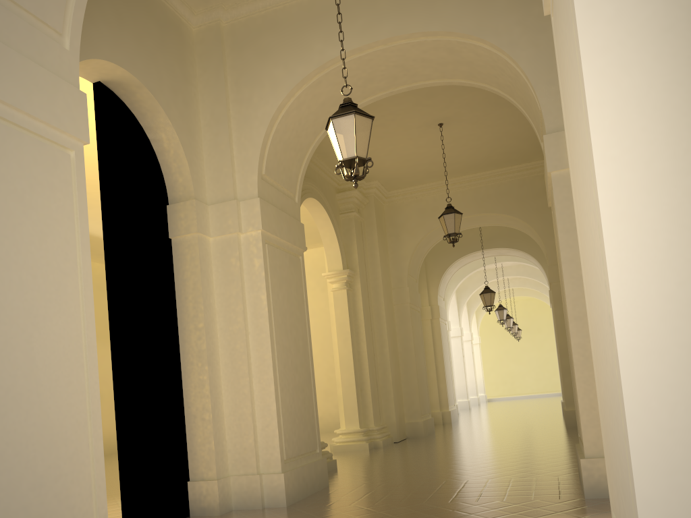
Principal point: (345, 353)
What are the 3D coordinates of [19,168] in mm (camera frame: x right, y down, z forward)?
(-2296, -1305, 4168)

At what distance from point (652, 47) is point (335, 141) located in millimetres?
3812

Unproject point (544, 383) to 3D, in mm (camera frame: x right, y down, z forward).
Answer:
(13422, 2034, 39778)

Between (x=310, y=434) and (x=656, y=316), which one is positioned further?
(x=310, y=434)

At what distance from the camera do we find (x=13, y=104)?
4.14 meters

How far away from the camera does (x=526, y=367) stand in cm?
4022

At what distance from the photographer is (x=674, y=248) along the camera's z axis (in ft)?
6.93

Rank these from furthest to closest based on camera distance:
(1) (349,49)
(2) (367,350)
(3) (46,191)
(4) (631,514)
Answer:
(2) (367,350) > (1) (349,49) > (3) (46,191) > (4) (631,514)

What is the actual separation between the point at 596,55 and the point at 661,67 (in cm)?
23

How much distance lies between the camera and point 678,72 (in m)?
2.13

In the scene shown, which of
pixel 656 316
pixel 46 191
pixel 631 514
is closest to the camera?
pixel 656 316

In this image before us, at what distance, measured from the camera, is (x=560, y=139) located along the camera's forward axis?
650 centimetres

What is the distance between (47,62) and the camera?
4521 millimetres

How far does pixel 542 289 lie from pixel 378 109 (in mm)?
22376

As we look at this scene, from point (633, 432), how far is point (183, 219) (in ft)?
21.6

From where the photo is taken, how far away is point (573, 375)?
6.99m

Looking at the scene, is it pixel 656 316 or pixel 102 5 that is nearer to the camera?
pixel 656 316

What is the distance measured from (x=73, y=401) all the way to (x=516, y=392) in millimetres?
38578

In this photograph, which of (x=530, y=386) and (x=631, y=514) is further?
(x=530, y=386)

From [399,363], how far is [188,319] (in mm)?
8882

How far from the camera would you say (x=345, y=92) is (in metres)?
8.27

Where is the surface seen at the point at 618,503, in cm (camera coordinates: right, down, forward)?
(133, 73, 288)

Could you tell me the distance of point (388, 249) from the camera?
15979 mm
